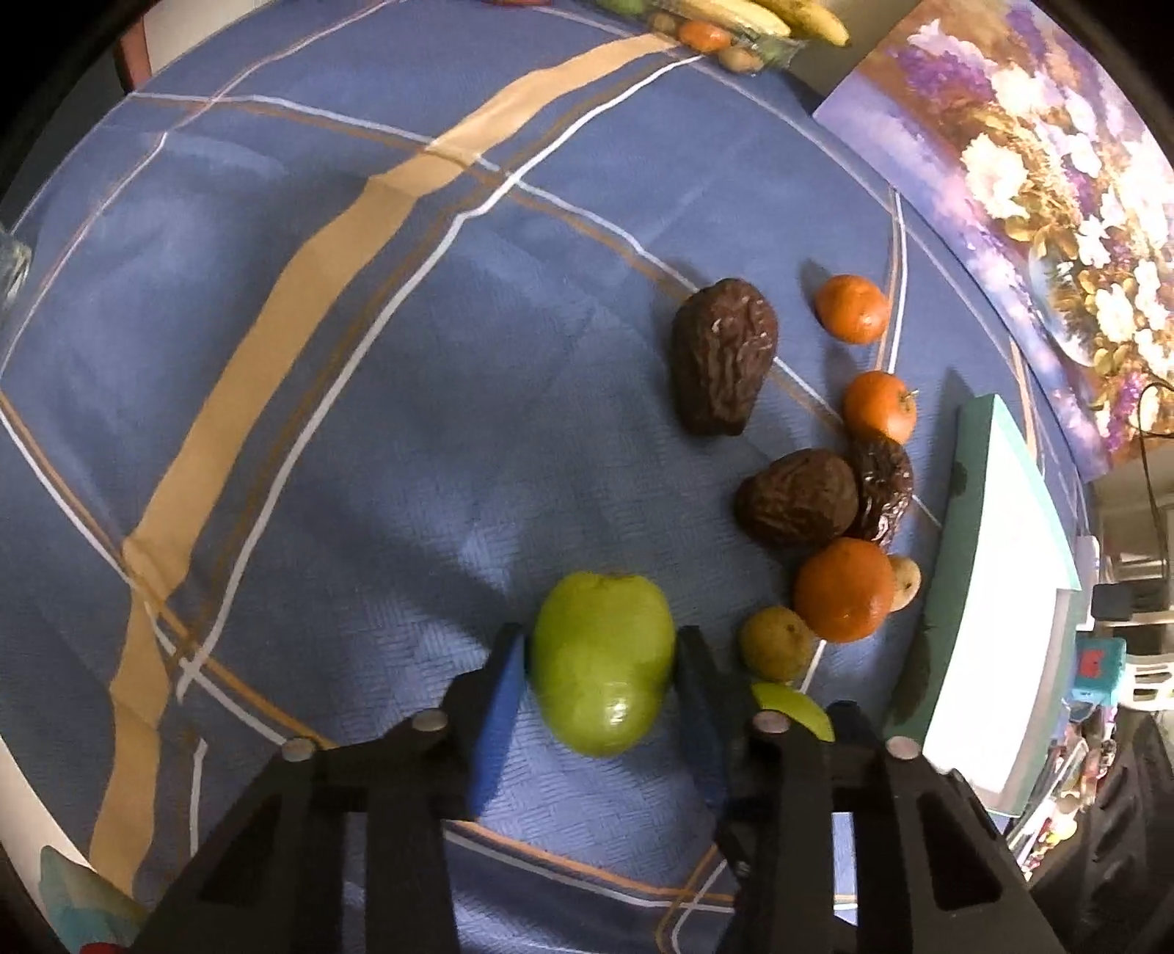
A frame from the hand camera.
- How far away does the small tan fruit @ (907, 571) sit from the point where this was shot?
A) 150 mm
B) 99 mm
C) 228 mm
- A
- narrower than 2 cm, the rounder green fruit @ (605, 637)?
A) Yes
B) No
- B
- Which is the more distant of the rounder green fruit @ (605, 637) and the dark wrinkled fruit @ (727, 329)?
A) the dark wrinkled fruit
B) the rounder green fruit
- A
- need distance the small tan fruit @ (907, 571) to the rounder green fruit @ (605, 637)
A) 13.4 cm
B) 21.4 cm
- A
